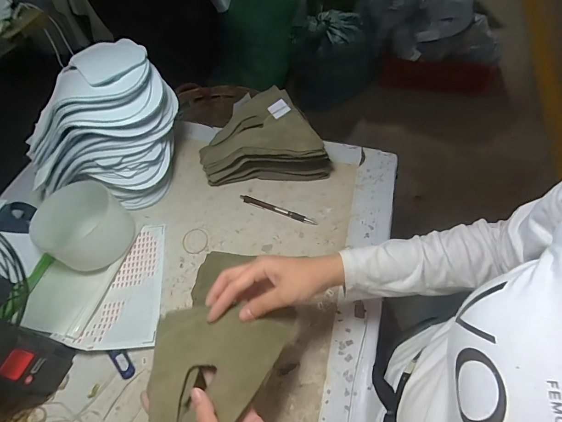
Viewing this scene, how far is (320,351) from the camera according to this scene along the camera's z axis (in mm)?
476

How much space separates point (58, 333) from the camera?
487 millimetres

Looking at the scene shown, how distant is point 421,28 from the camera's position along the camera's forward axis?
165.2 cm

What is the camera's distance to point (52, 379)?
0.453 meters

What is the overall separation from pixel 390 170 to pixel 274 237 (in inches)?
10.15

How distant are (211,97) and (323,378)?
119.1cm

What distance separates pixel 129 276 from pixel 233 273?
0.261 meters

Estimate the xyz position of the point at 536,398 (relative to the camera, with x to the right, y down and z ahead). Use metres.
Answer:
(0.127, 0.093, 0.170)

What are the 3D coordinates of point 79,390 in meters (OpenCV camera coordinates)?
(-0.277, 0.246, 0.467)

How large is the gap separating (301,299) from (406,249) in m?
0.131

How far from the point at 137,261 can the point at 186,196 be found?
14.2cm

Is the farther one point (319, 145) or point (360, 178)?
point (360, 178)

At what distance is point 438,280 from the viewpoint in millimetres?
378

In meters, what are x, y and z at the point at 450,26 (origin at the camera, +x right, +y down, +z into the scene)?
(0.827, -0.899, 1.658)

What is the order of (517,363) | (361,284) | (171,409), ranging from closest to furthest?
1. (517,363)
2. (171,409)
3. (361,284)

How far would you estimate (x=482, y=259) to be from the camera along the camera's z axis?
36.4 cm

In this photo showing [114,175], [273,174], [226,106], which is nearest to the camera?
[114,175]

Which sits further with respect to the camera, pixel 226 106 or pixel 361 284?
pixel 226 106

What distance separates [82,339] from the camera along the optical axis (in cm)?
48.5

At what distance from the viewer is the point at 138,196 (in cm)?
60.3

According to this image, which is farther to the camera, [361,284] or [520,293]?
[361,284]

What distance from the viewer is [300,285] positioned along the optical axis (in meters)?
0.355

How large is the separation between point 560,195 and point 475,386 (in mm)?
134
